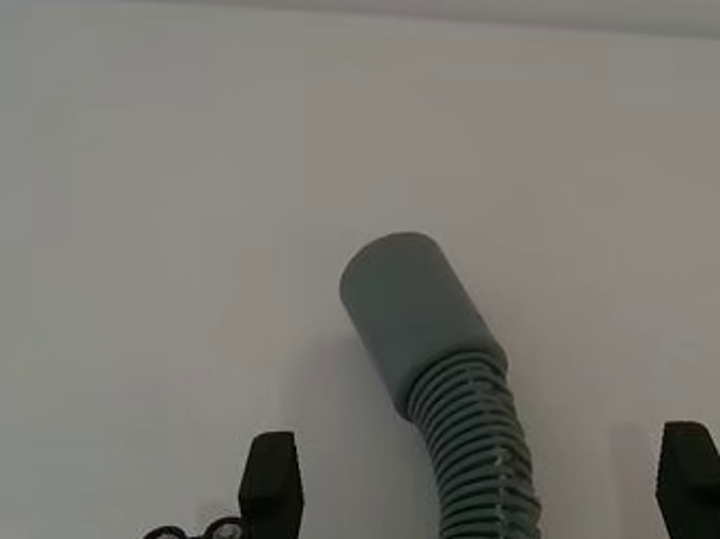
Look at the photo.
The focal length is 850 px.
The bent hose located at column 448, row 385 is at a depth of 17.5 cm.
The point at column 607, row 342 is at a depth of 21.9 cm.
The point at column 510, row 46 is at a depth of 29.8 cm.
